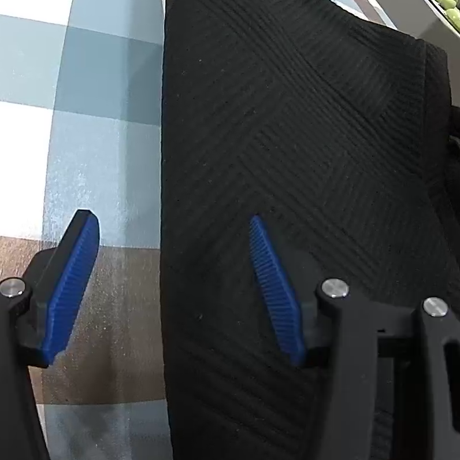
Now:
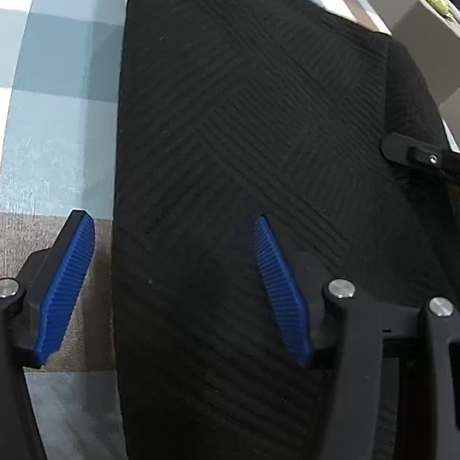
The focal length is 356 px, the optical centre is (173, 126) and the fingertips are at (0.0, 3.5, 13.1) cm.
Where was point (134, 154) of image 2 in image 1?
[177, 187]
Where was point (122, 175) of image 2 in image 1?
[167, 207]
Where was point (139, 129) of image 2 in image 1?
[181, 159]
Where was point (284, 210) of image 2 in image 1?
[320, 236]
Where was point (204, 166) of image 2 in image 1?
[246, 197]
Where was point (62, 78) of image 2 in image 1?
[102, 99]
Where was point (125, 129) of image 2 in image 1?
[167, 158]
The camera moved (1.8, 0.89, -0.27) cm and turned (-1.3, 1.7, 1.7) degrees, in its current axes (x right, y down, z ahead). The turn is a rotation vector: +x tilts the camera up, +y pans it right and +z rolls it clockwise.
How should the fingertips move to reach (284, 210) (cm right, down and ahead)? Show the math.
Same point in image 1: (320, 236)
Lens distortion: too large to triangulate
Depth ≈ 16.3 cm
Right of the camera ≈ 5.4 cm
Down from the camera ≈ 4.1 cm
From the fingertips = (right, down, depth) - fingertips = (5.4, 4.1, 16.3) - (0.0, 3.5, 13.1) = (5.4, 0.6, 3.2) cm
Between the fingers? no
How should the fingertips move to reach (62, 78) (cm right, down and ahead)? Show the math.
Same point in image 1: (102, 99)
Lens distortion: too large to triangulate
Depth ≈ 18.3 cm
Right of the camera ≈ -6.0 cm
Down from the camera ≈ -2.5 cm
From the fingertips = (right, down, depth) - fingertips = (-6.0, -2.5, 18.3) - (0.0, 3.5, 13.1) = (-6.0, -6.0, 5.2) cm
Between the fingers? no
